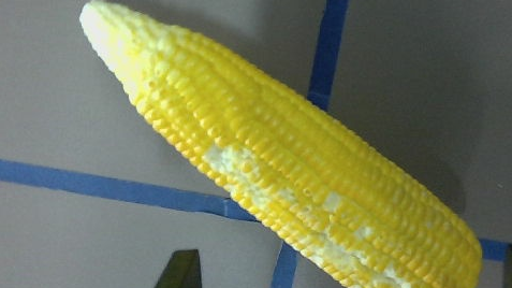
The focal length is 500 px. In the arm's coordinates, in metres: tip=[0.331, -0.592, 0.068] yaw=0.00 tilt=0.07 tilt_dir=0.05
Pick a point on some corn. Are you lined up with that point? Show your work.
Corn: at (339, 201)
Spot straight below the gripper: (340, 230)
Offset right in the image: about 0.000 m
Offset up in the image: about 0.010 m
Image right, in the arm's axes = (cos(yaw), sin(yaw)) = (cos(0.00), sin(0.00)) = (1.000, 0.000)
Image up, in the arm's axes = (-sin(yaw), cos(yaw)) = (0.000, 1.000)
Move = offset right * image right + offset up * image up = 0.000 * (1.000, 0.000) + 0.010 * (0.000, 1.000) = (0.000, 0.010) m
Target = tip + move = (0.331, -0.592) + (0.000, 0.010) = (0.331, -0.582) m
Distance to move = sqrt(0.000^2 + 0.010^2) = 0.010 m
Lined up (within 0.02 m)? 0.010 < 0.02, so yes
